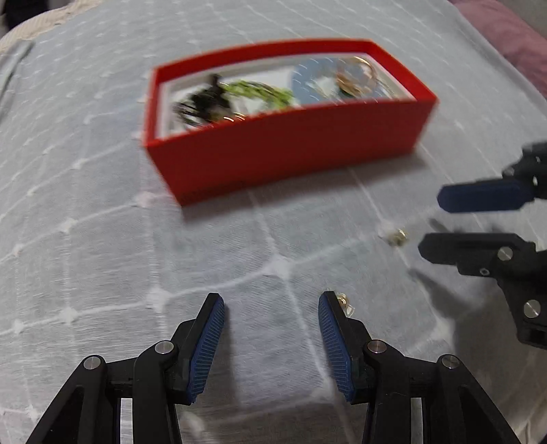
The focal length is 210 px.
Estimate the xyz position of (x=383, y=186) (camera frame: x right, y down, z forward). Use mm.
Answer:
(77, -30, 160)

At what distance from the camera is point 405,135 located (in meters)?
0.143

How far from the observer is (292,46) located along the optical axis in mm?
154

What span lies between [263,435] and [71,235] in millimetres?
190

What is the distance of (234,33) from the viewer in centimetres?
30.1

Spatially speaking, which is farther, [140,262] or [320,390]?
[140,262]

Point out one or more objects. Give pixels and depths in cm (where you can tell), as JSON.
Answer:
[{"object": "purple cloth", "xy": [513, 41]}, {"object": "red box", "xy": [291, 150], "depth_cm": 13.4}]

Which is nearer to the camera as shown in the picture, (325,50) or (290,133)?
(290,133)

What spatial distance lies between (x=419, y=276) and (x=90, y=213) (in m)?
0.237

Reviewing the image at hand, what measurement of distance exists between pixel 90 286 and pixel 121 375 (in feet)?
0.333

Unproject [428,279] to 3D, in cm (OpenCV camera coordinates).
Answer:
(9.5, 3.1, 12.8)

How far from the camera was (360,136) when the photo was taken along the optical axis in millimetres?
136

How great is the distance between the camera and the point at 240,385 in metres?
0.108

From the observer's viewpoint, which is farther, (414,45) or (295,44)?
(414,45)

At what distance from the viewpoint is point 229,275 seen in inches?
5.38

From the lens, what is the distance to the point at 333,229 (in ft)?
0.486

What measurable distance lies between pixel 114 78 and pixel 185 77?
0.229 m

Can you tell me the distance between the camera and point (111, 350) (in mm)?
114
